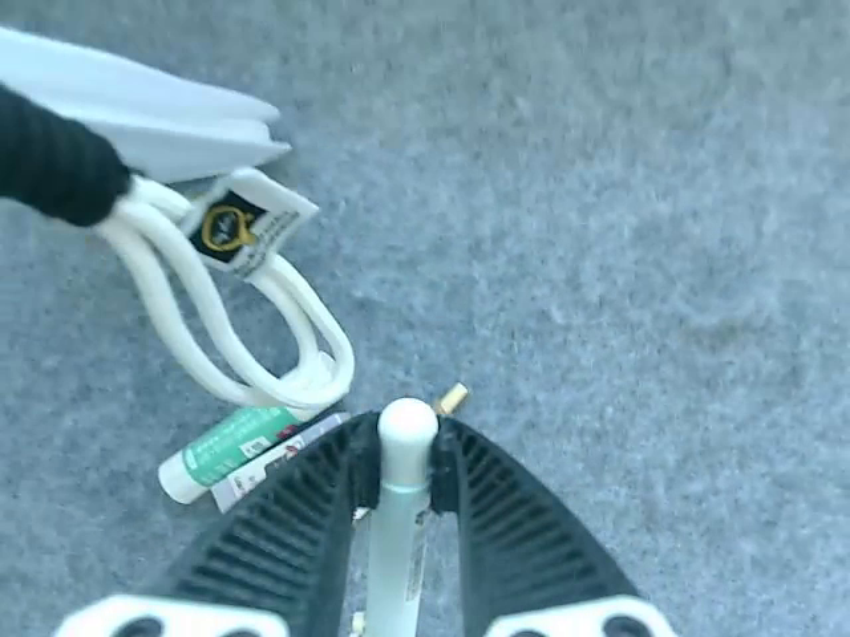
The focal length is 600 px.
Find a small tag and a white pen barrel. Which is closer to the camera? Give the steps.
Small tag: at (241, 224), depth ≈ 14.4 cm
White pen barrel: at (408, 421), depth ≈ 12.1 cm
Depths: 12.1 < 14.4
Closer: white pen barrel
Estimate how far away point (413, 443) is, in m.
0.120
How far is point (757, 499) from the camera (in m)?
0.224
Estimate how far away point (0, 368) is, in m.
0.275
